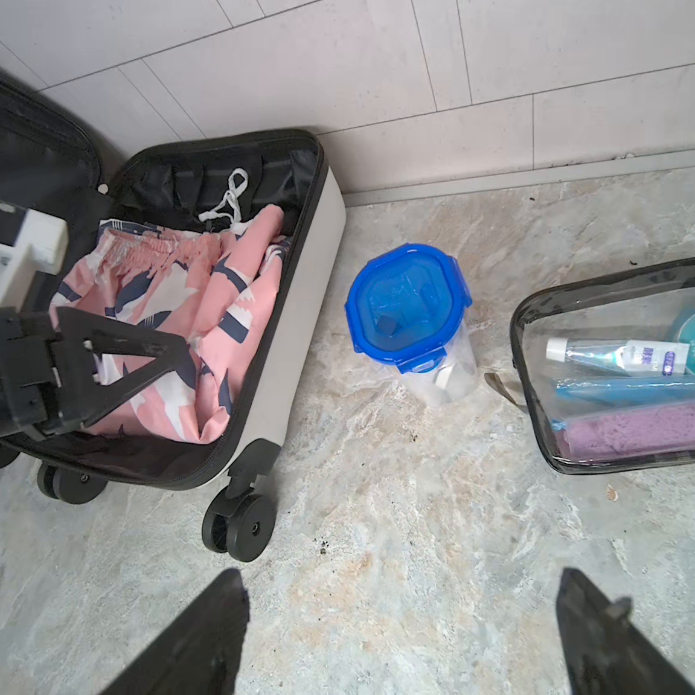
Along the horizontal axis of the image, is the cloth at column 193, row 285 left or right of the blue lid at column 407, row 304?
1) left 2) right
1)
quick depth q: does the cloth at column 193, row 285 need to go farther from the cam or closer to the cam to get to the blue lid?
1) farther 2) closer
2)
